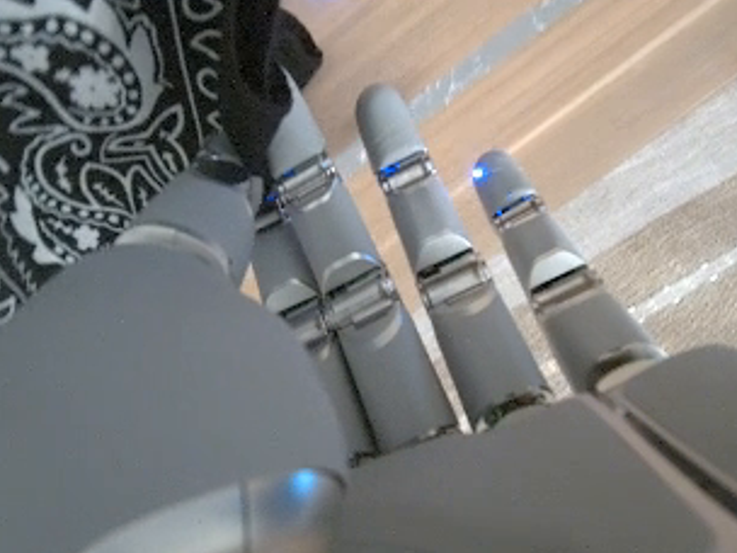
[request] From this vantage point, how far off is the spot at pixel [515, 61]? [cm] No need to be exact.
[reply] approximately 25 cm
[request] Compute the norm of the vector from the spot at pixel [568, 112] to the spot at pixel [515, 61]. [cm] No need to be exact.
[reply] approximately 9 cm
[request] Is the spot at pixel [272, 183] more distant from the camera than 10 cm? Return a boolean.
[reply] true
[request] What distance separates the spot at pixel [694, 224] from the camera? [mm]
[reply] approximately 455 mm
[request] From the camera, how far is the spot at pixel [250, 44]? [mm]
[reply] approximately 115 mm
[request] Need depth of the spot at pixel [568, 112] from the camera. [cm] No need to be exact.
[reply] approximately 33 cm
